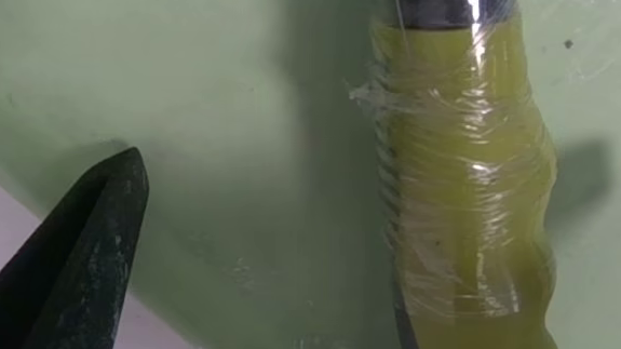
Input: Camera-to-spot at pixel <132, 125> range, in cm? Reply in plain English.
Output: Its depth is about 12.9 centimetres.
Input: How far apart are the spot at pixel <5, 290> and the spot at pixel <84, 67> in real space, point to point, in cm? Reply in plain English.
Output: That's roughly 4.9 centimetres.
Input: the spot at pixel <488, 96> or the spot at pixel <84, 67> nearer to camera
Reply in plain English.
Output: The spot at pixel <488, 96> is the nearer one.
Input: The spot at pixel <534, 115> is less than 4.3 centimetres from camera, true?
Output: No
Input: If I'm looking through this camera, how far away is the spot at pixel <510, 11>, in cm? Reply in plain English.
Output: About 9.6 centimetres.
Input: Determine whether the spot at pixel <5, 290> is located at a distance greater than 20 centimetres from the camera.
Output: No
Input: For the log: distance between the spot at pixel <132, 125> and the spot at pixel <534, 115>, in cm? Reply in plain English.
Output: Looks like 7.0 centimetres.
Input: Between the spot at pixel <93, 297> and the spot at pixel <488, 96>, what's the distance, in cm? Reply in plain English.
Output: 6.2 centimetres or so.
